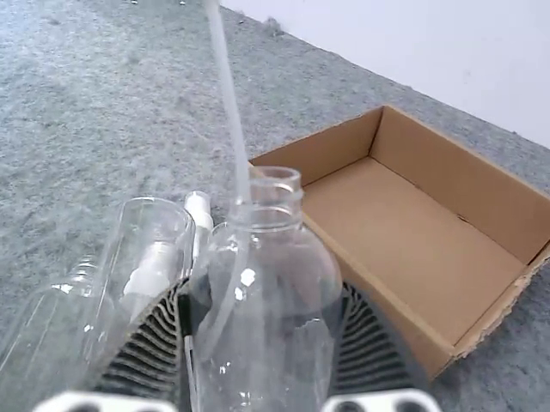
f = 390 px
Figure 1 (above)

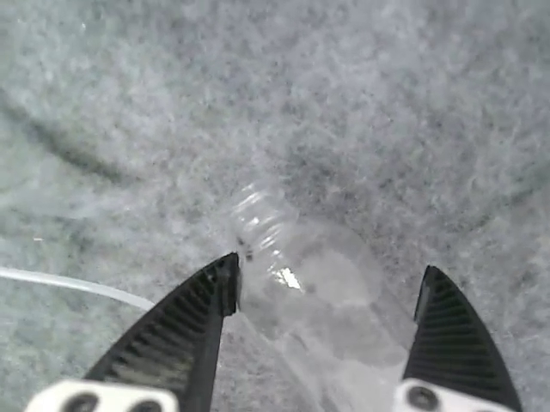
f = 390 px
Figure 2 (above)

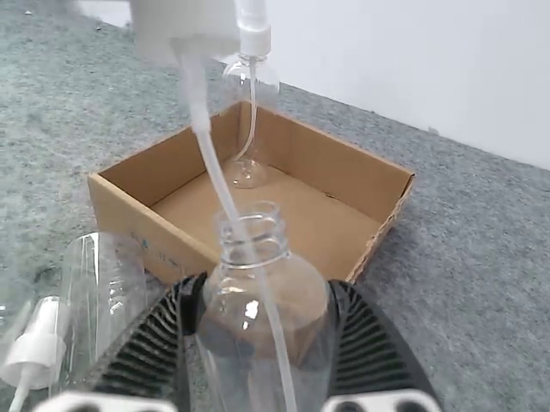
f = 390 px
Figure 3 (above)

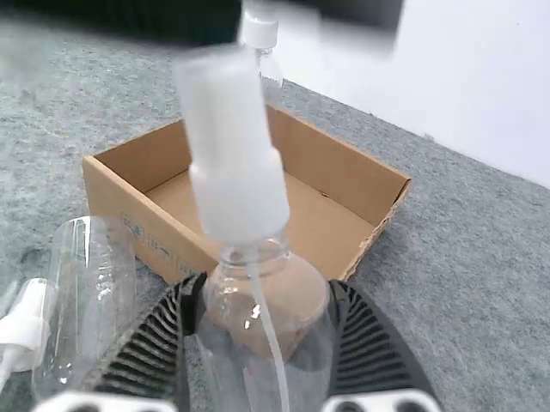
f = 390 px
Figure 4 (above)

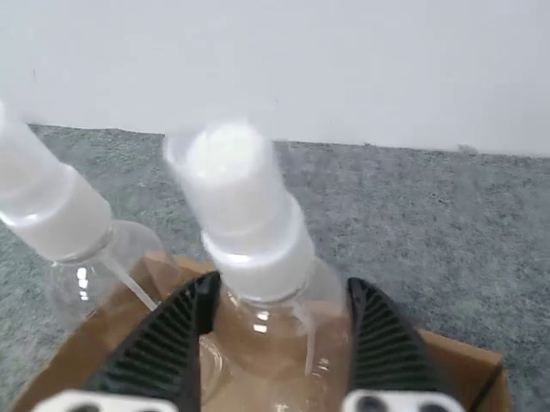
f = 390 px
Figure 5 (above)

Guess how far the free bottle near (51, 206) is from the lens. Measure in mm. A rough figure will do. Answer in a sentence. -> I'd say 97 millimeters.
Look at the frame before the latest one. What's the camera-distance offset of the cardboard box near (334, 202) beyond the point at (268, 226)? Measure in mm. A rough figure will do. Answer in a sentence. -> The cardboard box near (334, 202) sits 232 millimeters further back.
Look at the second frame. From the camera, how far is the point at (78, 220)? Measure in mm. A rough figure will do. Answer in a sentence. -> The depth is 134 millimeters.
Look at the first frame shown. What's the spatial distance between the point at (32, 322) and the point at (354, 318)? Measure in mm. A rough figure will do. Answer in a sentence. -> My estimate is 188 millimeters.
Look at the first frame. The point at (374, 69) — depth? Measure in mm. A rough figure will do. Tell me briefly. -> Estimated at 524 millimeters.
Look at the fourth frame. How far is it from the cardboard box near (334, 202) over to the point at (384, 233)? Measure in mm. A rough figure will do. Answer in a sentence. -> They're about 48 millimeters apart.
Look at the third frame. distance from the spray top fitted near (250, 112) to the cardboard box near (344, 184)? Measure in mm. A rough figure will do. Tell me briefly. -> Close to 95 millimeters.
